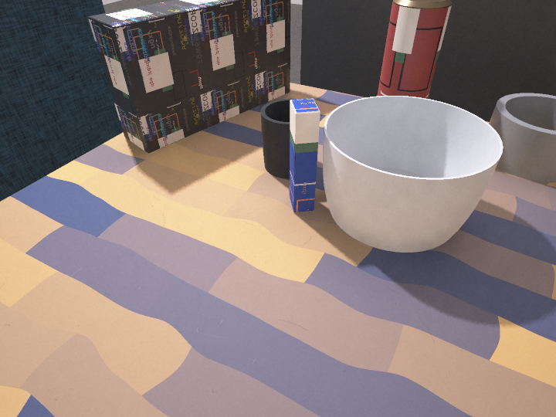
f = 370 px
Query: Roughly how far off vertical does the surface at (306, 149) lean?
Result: 0 deg
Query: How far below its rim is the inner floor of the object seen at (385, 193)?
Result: 68 millimeters
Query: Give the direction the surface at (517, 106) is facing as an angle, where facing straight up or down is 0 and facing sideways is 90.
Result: 90 deg
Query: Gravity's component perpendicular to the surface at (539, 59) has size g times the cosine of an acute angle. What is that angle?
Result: 90 deg
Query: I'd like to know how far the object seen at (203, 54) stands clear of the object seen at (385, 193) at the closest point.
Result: 170 millimeters
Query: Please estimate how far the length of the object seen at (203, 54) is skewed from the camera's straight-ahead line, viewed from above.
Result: 45 deg
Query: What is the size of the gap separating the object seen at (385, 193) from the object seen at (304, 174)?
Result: 5 millimeters
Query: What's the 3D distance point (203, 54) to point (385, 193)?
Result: 257 millimeters
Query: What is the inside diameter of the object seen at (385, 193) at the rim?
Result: 122 millimeters
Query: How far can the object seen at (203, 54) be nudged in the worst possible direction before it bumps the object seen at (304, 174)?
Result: 158 millimeters
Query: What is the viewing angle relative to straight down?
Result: 50 deg
